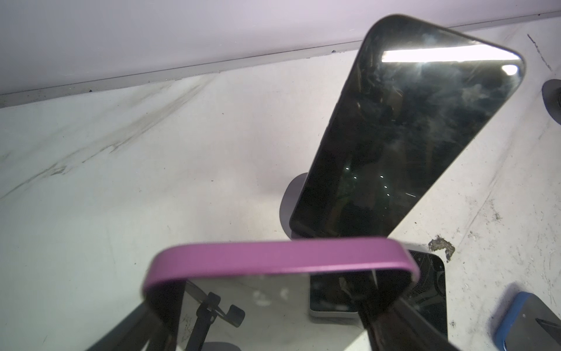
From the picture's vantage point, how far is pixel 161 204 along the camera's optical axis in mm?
221

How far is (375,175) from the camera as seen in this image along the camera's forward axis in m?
0.126

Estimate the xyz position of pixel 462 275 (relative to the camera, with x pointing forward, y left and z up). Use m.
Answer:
(0.223, -0.212, -0.109)

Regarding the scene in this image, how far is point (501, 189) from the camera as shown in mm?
256

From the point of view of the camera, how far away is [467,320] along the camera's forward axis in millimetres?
211

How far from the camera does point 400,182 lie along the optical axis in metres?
0.124

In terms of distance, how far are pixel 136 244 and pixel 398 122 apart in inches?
10.06

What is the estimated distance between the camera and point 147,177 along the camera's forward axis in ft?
0.744

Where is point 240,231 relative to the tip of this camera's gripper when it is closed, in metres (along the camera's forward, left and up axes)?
(0.125, 0.038, -0.010)

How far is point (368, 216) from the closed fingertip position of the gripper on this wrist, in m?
0.086

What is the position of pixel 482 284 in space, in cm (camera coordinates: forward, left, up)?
(22.2, -23.4, -11.8)

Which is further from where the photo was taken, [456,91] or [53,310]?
[53,310]

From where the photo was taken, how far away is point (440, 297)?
210 millimetres

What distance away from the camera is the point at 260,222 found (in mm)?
223

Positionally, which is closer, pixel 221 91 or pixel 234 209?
pixel 234 209

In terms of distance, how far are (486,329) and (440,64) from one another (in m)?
0.278

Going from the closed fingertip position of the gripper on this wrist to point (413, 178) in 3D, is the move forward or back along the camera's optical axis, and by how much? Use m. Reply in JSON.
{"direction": "forward", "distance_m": 0.026}

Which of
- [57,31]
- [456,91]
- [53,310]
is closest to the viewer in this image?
[456,91]

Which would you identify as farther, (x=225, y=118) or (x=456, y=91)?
(x=225, y=118)

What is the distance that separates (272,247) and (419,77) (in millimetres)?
104

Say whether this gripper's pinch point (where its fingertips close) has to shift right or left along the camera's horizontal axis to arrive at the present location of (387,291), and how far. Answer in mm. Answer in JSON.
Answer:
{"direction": "right", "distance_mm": 34}

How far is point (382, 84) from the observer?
10.1 centimetres

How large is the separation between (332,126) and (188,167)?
0.591 ft

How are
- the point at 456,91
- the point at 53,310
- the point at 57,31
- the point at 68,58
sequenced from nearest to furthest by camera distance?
the point at 456,91, the point at 53,310, the point at 57,31, the point at 68,58

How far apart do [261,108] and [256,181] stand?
0.091 meters

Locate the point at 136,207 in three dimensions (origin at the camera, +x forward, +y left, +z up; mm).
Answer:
(218, 154, -36)
